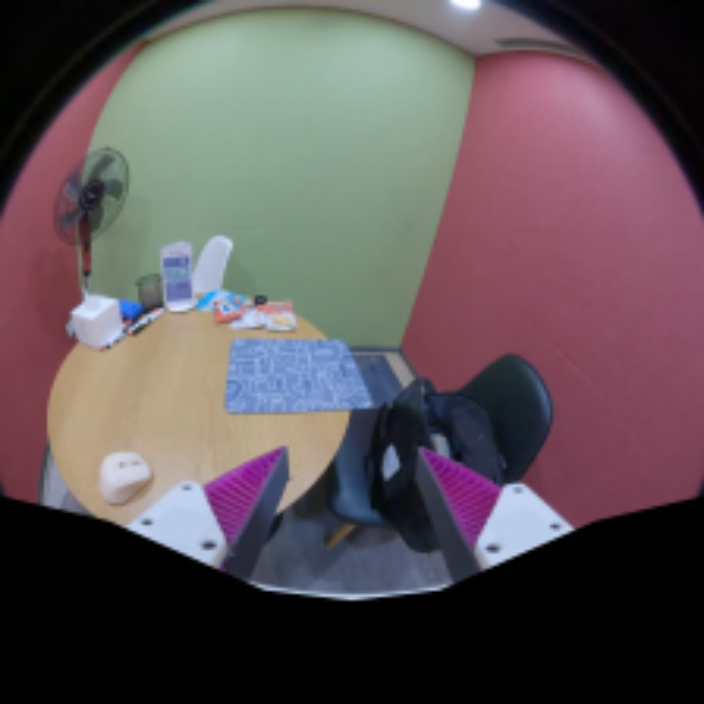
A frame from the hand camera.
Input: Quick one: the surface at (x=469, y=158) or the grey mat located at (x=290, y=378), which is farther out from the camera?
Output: The surface at (x=469, y=158)
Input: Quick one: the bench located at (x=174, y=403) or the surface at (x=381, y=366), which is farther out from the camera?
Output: The surface at (x=381, y=366)
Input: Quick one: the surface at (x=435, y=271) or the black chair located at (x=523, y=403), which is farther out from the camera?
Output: The surface at (x=435, y=271)
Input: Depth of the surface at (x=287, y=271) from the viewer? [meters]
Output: Around 1.554 meters
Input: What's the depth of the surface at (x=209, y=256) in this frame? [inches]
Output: Around 45.0 inches
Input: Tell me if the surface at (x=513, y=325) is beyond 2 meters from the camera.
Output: Nope
